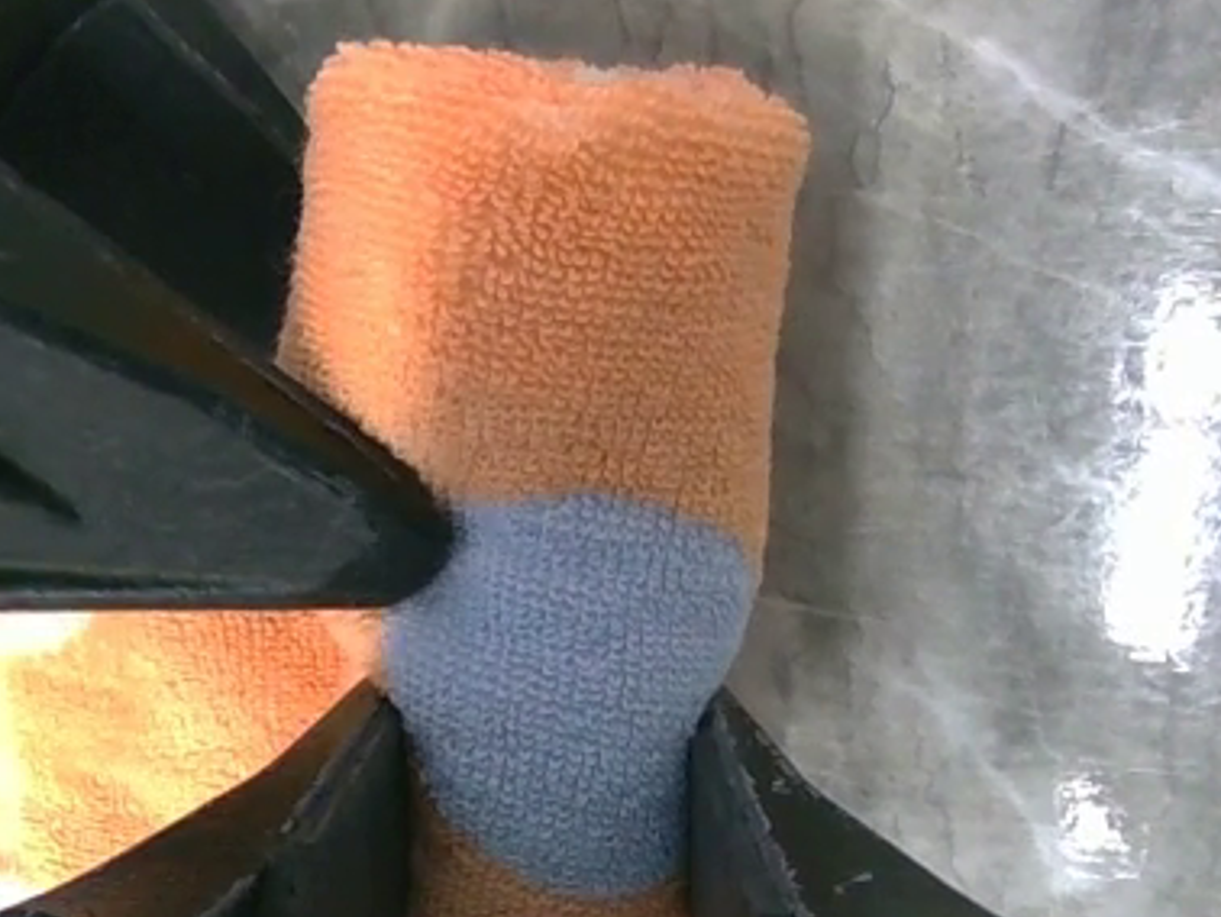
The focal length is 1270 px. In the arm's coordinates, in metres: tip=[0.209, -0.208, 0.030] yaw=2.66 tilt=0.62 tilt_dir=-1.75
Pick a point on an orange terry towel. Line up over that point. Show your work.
Orange terry towel: at (537, 288)
Spot straight below the gripper: (559, 704)
Gap right in the image ≈ 0.003 m
Gap up in the image ≈ 0.050 m
Image right, in the arm's axes = (cos(yaw), sin(yaw)) = (cos(2.66), sin(2.66)) = (-0.886, 0.463)
Image up, in the arm's axes = (-sin(yaw), cos(yaw)) = (-0.463, -0.886)
Move = gap right × image right + gap up × image up = 0.003 × (-0.886, 0.463) + 0.050 × (-0.463, -0.886) = (-0.026, -0.043) m
New position = tip + move = (0.209, -0.208) + (-0.026, -0.043) = (0.183, -0.251) m
Length of the move = √((-0.026)² + (-0.043)²) = 0.050 m
Lined up to begin with (within 0.02 m)? 0.050 ≥ 0.02, so no
